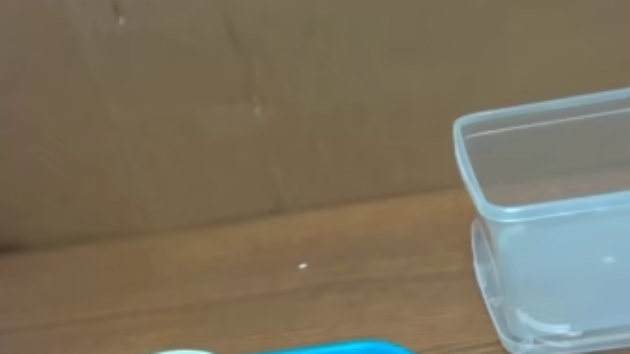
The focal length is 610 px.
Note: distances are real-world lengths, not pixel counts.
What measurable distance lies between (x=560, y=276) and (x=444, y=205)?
252 mm

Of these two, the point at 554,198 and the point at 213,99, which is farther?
the point at 213,99

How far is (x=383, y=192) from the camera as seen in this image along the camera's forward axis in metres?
0.64

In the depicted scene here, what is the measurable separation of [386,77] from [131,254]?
32.1 centimetres

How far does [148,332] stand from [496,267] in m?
0.29

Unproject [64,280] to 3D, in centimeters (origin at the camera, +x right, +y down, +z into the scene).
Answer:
(-24.9, 10.5, 63.0)

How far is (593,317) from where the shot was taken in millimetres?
354

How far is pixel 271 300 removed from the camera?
1.641ft

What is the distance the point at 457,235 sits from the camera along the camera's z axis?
52.8 cm

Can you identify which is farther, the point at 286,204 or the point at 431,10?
the point at 286,204

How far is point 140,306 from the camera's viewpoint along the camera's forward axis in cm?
54.2

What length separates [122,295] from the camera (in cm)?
57.0

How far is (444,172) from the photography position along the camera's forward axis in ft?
2.04

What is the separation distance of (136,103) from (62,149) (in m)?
0.10

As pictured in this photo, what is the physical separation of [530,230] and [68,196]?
1.740ft

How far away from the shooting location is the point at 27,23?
61.3 centimetres

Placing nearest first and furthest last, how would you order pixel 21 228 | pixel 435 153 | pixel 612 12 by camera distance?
pixel 612 12 < pixel 435 153 < pixel 21 228

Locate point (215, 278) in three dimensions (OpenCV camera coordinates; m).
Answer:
(-0.089, 0.093, 0.559)

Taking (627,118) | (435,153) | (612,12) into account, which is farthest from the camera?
(435,153)

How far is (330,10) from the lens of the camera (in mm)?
571

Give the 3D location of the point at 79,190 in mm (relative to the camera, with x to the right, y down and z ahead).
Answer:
(-252, 16, 684)

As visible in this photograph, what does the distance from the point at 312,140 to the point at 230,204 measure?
118 mm

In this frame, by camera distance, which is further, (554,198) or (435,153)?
(435,153)
